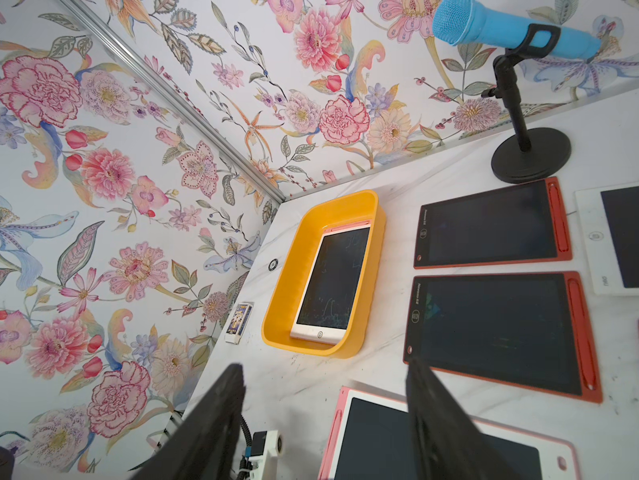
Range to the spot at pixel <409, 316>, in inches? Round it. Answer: 18
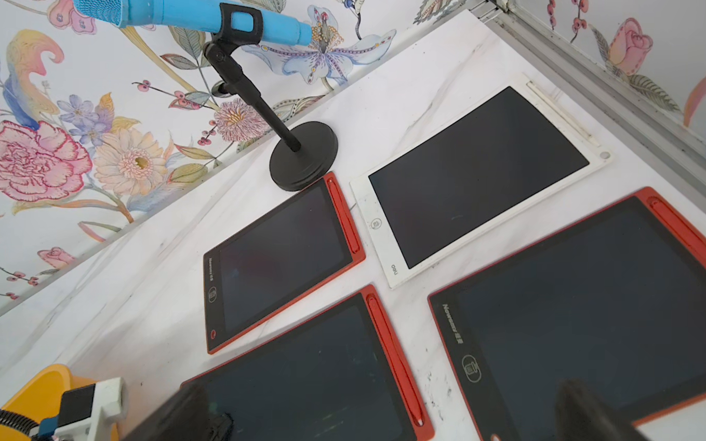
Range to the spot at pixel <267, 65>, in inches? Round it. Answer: 22
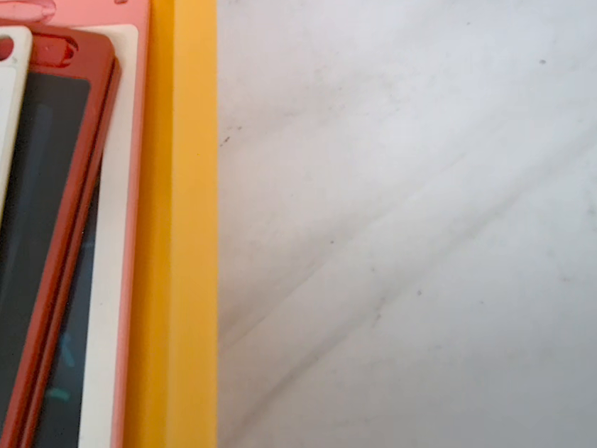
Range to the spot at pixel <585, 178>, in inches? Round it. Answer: 6
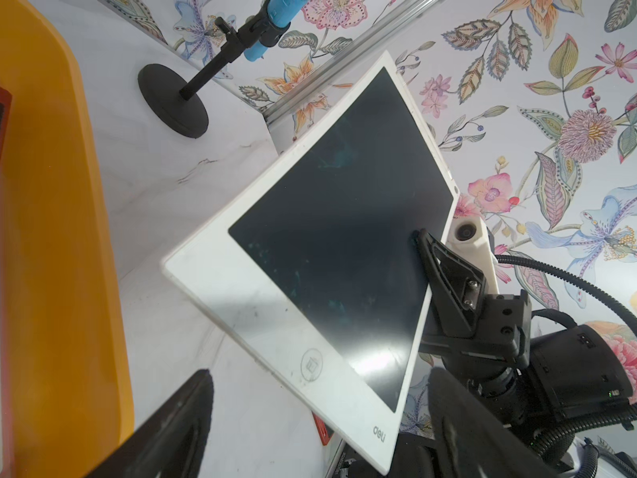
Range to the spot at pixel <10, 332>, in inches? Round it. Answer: 7
